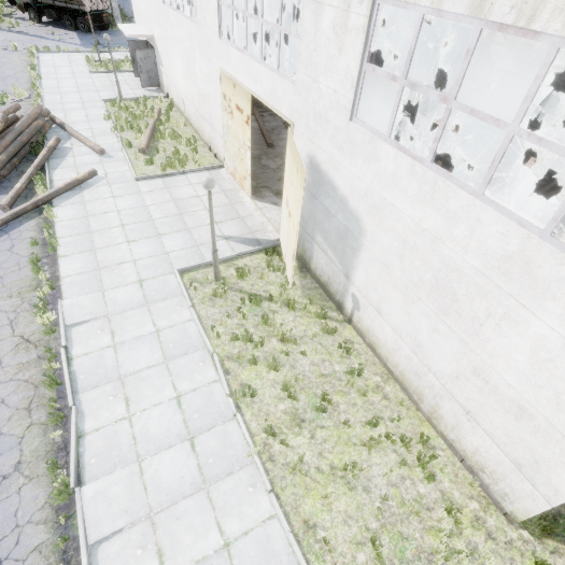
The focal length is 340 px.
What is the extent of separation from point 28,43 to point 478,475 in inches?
1585

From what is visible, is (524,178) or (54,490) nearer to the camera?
(54,490)

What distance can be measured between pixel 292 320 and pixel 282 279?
5.38 ft

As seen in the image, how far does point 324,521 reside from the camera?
6.30 m

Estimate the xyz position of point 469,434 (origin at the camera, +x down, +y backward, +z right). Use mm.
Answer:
(2972, -6691, 3685)

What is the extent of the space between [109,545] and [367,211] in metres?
7.81

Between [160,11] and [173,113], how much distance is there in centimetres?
476

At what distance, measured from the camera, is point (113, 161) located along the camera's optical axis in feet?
50.3

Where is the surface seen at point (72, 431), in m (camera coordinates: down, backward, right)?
(2.95, -7.03, -4.16)

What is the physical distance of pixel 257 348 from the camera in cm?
885

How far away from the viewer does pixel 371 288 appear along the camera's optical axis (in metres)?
8.22

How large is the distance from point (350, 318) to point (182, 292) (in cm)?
486

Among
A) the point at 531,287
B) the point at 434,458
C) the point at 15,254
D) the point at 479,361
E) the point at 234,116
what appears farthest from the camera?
the point at 234,116

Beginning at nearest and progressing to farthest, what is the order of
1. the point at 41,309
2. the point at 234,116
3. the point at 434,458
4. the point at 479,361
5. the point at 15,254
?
1. the point at 479,361
2. the point at 434,458
3. the point at 41,309
4. the point at 15,254
5. the point at 234,116

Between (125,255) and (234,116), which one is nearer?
(125,255)

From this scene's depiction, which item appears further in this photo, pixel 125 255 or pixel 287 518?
pixel 125 255

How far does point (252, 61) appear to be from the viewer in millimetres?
10402

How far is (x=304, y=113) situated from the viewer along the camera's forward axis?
8.70 m

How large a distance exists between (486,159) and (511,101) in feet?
23.8

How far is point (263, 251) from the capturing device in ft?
38.2

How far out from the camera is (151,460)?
687 centimetres

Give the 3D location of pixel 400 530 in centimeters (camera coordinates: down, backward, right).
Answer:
(449, -627, 216)

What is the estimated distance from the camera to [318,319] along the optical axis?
381 inches
